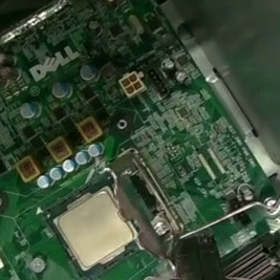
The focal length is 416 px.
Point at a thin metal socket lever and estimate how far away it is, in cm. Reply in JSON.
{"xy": [226, 215], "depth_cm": 21.4}
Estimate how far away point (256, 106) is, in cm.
19.2
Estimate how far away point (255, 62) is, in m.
0.154
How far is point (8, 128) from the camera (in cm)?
21.5
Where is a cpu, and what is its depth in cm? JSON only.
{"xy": [92, 229], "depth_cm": 20.7}
